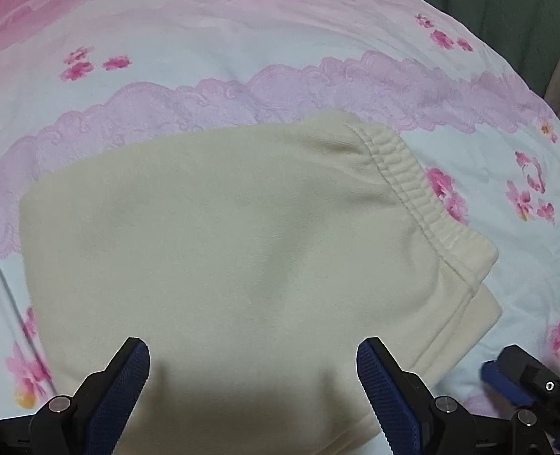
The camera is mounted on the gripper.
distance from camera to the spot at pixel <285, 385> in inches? About 5.7 in.
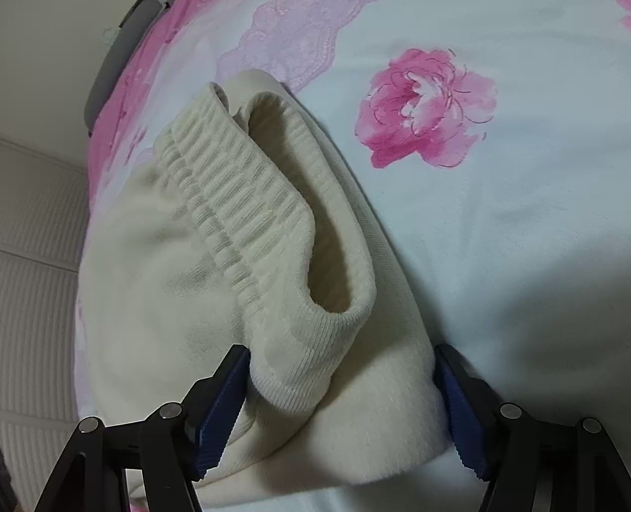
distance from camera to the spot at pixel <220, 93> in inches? About 5.1 in.
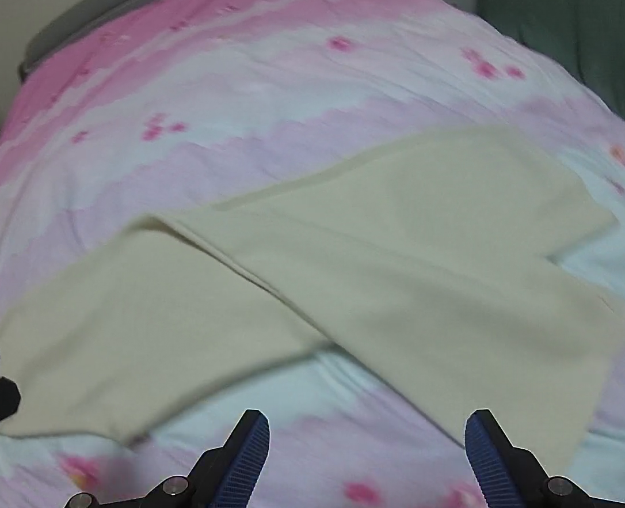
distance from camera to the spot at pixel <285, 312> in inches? About 13.3 in.
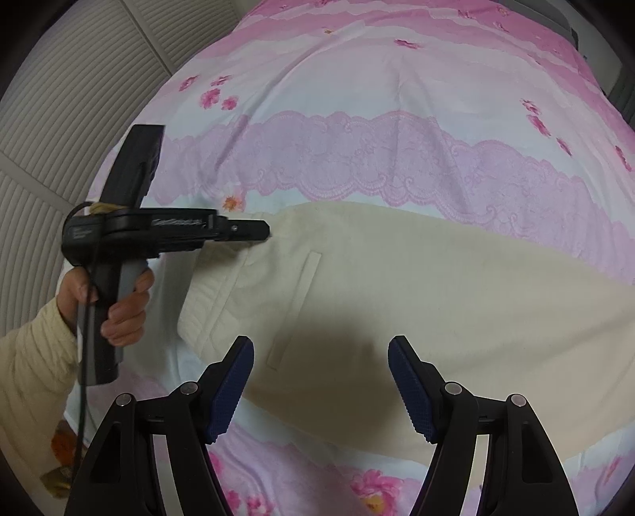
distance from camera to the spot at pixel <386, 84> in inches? About 9.6 in.
